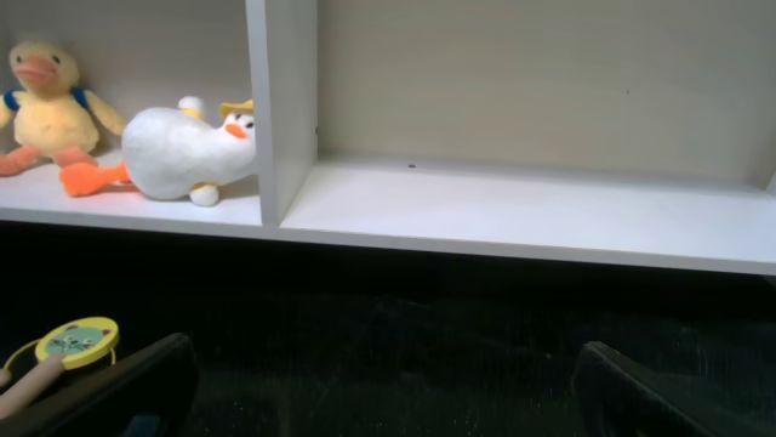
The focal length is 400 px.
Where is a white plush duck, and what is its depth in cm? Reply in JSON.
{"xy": [182, 152], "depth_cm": 30.6}
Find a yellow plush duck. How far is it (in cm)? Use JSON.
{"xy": [46, 103], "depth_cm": 37.8}
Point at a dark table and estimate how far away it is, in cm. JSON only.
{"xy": [424, 328], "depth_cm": 34.1}
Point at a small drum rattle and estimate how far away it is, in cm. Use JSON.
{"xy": [75, 344], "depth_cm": 28.7}
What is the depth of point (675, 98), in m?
0.445
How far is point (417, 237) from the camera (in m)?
0.308
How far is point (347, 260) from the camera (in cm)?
42.4
